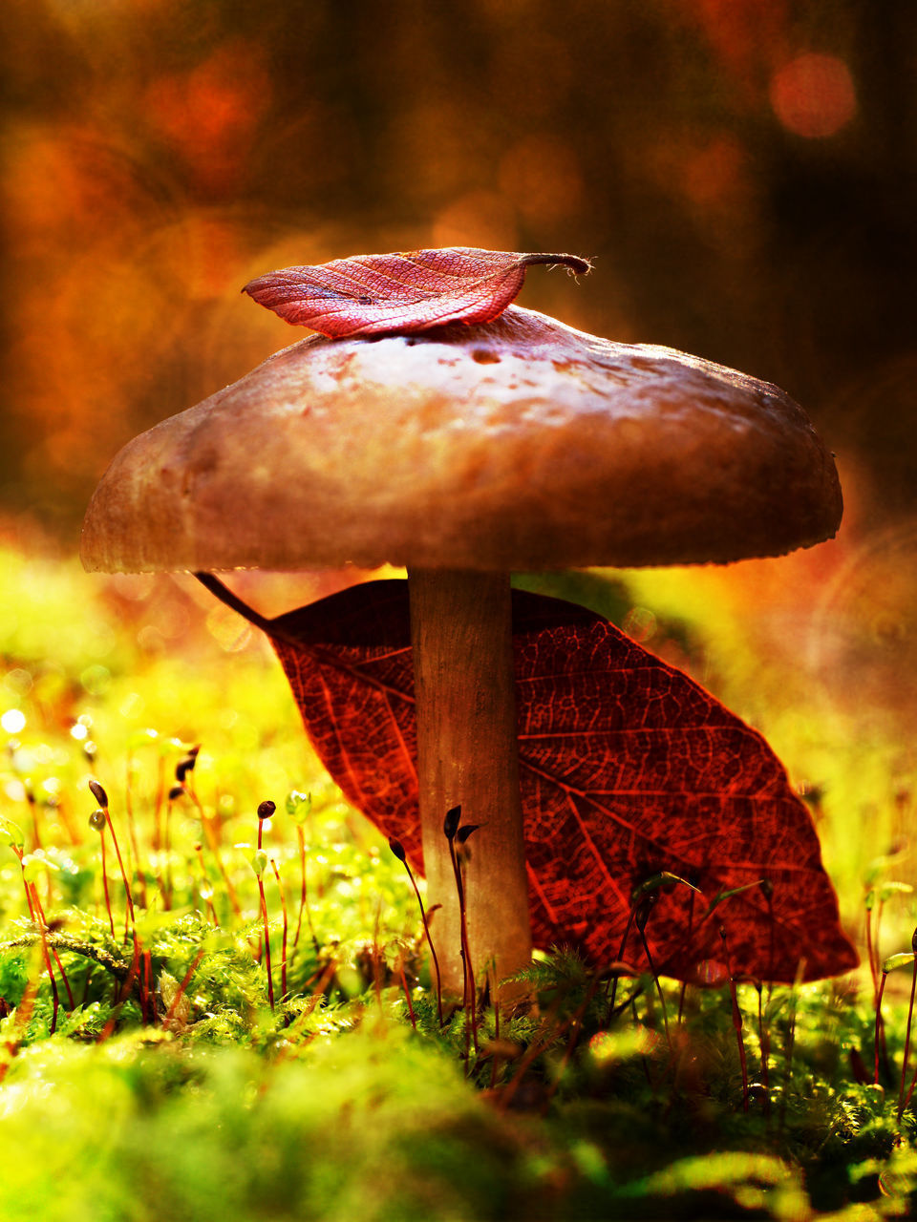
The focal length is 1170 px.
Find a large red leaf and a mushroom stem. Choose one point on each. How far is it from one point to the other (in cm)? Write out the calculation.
Large red leaf: pixel (589, 787), depth ≈ 14.0 cm
Mushroom stem: pixel (471, 768), depth ≈ 12.8 cm
Difference in the image plane ≈ 1.5 cm
Depth difference = 14.0 − 12.8 = 1.2 cm
Total distance = √(difference in the image plane² + depth difference²) = √(1.5² + 1.2²) = 1.9 cm
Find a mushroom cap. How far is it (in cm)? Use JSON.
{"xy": [467, 459], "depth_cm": 10.0}
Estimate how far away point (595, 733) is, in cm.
13.9
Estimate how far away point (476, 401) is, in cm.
10.2
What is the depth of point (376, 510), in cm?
9.9
